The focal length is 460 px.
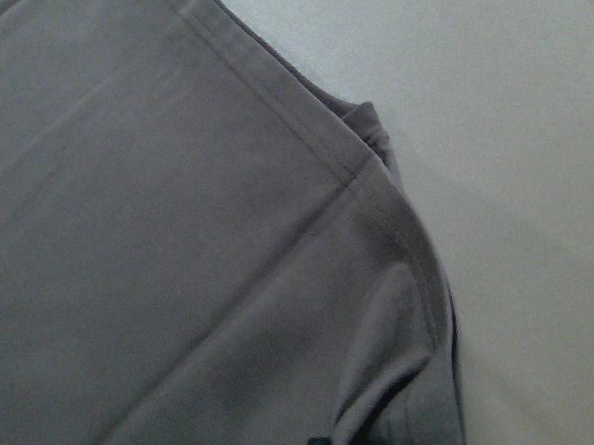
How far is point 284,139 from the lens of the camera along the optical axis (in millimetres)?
239

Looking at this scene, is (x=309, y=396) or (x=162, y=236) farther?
(x=162, y=236)

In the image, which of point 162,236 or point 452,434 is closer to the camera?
point 452,434

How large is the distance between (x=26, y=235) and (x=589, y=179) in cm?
28.7

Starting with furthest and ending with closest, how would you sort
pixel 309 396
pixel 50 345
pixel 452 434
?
pixel 50 345 > pixel 309 396 > pixel 452 434

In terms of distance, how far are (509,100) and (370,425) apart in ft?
0.55

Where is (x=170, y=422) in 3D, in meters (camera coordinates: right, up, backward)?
(-0.057, -0.090, -0.206)

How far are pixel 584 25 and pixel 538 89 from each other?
4.5 centimetres

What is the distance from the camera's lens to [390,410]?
0.18m

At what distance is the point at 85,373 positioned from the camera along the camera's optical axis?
220 millimetres

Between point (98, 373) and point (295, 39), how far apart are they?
0.673 ft

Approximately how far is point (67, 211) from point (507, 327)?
0.747ft

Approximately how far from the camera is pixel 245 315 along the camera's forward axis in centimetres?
21.5

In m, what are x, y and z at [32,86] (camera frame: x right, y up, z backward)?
(-0.165, 0.085, -0.282)

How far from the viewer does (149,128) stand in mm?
257

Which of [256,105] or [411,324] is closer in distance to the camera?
[411,324]

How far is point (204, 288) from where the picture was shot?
0.22 metres

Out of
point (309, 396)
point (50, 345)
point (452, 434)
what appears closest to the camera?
point (452, 434)

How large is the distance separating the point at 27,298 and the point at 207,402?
113 millimetres

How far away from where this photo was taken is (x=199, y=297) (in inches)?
8.73

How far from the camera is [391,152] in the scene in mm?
228

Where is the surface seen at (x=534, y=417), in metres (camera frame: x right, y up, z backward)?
(0.095, -0.078, -0.183)

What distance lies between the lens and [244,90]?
254mm
